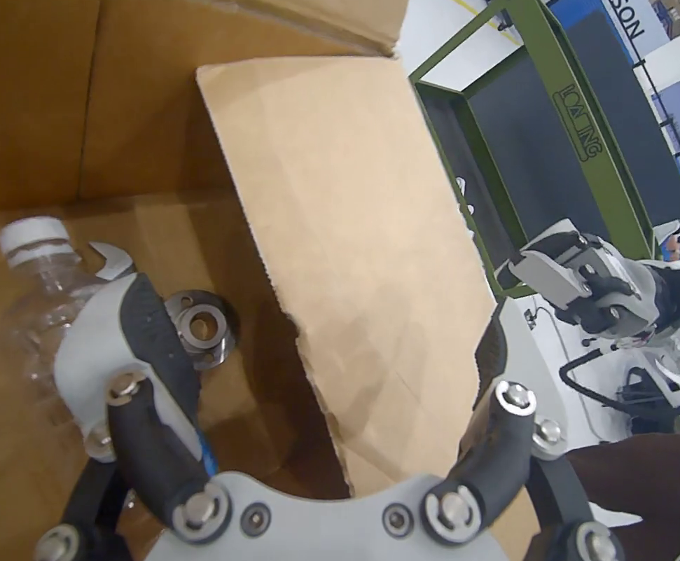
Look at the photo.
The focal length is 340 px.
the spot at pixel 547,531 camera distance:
6.9cm
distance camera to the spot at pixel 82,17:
10.6cm
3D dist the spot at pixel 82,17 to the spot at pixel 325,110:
10.4cm
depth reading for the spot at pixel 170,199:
24.6cm
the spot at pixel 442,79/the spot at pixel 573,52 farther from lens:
The spot at pixel 442,79
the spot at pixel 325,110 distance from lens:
17.1cm
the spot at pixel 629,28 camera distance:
401.0cm
